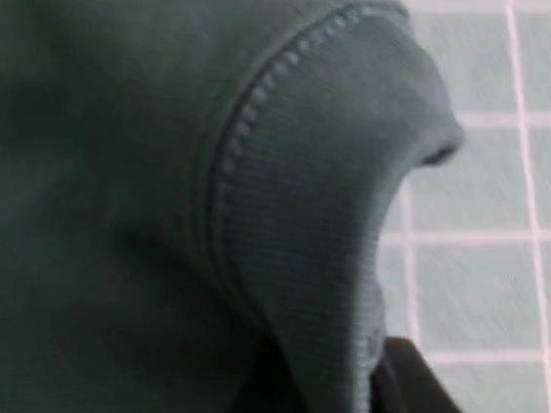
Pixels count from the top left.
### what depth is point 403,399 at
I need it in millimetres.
about 96 millimetres

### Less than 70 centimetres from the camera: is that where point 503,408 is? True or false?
true

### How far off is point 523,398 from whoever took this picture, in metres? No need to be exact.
about 0.29 metres

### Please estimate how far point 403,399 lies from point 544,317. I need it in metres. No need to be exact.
about 0.21 metres

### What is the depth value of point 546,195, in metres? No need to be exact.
about 0.29 metres

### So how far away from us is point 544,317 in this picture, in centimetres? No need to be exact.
about 29 centimetres

